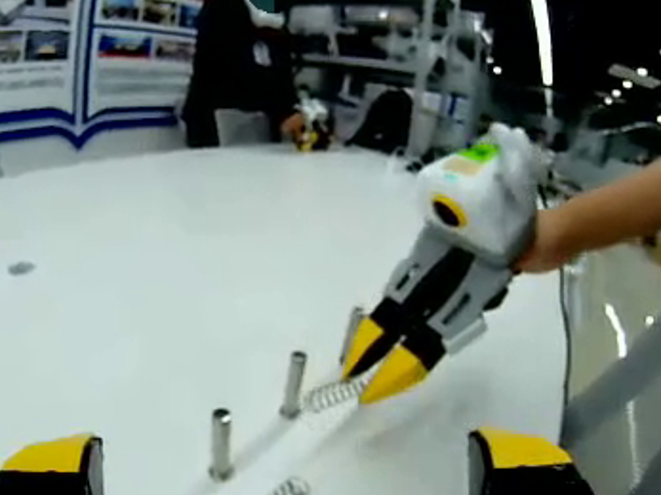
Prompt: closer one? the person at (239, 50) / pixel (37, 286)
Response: pixel (37, 286)

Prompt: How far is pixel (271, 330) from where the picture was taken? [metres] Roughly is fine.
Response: 0.40

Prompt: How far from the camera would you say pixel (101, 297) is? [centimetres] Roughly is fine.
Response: 39

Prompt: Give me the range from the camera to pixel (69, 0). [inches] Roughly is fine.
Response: 60

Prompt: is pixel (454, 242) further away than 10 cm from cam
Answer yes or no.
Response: yes

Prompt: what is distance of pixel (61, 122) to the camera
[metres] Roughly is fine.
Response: 1.76

